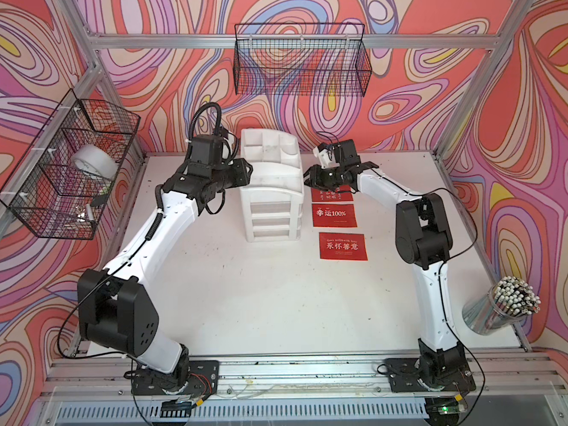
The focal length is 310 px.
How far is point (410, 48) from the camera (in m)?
0.961
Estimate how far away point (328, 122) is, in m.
1.163
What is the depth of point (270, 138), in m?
0.939
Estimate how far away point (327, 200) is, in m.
1.090
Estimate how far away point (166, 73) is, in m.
1.011
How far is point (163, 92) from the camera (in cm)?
106.6
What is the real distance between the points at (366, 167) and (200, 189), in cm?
43.6
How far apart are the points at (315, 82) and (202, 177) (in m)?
0.595
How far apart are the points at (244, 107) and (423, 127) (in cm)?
67.6
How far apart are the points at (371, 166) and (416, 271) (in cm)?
28.0
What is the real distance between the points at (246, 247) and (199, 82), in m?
0.561
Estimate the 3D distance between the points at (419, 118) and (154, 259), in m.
1.055
